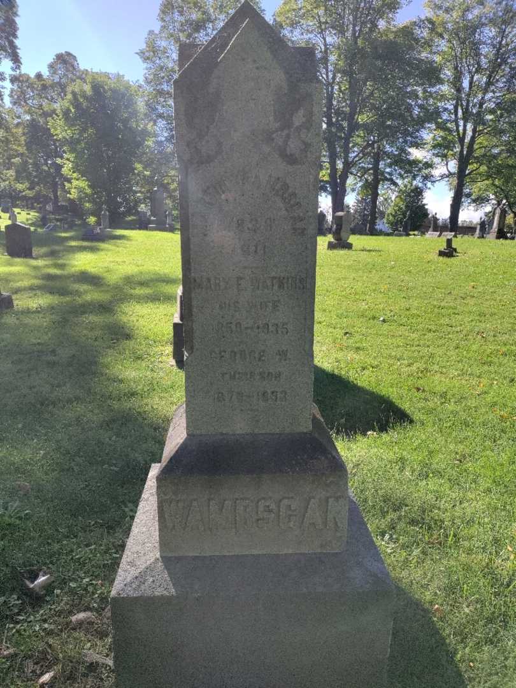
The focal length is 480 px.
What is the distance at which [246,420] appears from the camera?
2.47 meters

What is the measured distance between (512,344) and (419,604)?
567cm

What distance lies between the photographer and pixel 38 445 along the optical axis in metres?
4.25

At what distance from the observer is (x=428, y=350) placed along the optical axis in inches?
274

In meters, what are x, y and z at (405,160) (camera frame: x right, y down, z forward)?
(10.32, -12.87, 33.38)

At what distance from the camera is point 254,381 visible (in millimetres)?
2426

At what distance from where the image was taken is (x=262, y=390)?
8.00 ft

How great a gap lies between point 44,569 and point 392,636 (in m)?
2.05

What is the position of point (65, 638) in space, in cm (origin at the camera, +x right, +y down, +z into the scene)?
(-101, 154, 249)

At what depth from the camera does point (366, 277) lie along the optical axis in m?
12.4

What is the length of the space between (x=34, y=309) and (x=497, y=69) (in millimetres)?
36507

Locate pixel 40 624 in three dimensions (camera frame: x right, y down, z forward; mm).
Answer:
(-1172, 1512, 2568)

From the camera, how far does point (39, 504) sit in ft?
11.4

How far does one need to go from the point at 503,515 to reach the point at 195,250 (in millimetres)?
2883

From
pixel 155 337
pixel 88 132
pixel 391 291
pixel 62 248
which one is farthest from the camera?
pixel 88 132

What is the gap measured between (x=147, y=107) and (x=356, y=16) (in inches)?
609

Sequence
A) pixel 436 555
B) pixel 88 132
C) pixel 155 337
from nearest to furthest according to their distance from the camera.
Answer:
1. pixel 436 555
2. pixel 155 337
3. pixel 88 132

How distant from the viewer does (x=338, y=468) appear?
91.5 inches

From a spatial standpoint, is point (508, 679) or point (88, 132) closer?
point (508, 679)

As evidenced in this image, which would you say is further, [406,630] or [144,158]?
[144,158]

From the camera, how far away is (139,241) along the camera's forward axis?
20812 millimetres

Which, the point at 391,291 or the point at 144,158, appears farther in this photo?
the point at 144,158

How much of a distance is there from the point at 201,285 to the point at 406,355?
5.05 m
